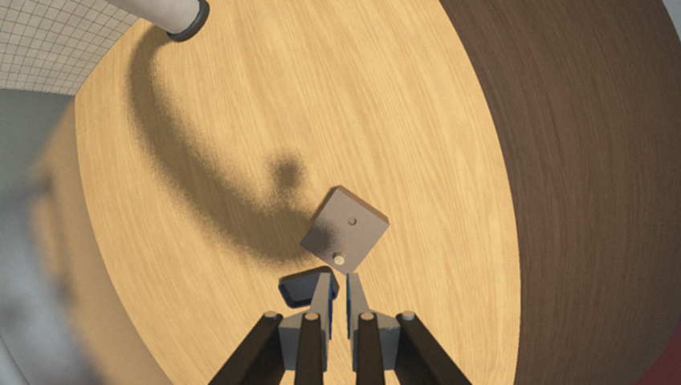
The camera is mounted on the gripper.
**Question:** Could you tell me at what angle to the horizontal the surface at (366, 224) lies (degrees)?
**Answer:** Around 0 deg.

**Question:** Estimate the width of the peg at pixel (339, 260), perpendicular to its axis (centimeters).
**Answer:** Around 1.1 centimeters.

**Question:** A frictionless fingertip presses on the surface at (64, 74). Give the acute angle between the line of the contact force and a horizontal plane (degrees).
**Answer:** Around 0 deg.

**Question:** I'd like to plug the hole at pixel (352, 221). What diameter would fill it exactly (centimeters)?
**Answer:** Around 0.9 centimeters.

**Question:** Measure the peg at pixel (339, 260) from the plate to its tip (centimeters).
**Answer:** Around 1.4 centimeters.

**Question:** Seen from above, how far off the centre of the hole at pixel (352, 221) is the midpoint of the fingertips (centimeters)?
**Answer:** Around 0.7 centimeters.

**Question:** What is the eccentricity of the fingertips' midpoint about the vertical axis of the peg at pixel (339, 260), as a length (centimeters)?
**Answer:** Around 4.0 centimeters.

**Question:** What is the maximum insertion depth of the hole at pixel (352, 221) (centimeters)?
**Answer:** Around 0.6 centimeters.

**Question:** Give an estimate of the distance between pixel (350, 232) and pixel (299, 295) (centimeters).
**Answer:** Around 14.0 centimeters.

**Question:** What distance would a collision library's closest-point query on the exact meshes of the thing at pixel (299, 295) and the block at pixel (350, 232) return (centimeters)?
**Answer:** Around 2.0 centimeters.

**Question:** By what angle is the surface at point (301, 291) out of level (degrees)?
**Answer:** Around 0 deg.

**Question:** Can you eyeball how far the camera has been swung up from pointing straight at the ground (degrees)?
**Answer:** Around 10 deg.

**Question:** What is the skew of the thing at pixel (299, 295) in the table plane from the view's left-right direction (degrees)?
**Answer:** Around 21 deg.

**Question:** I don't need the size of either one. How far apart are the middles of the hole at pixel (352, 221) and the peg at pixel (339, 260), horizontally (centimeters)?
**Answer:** Around 4.3 centimeters.

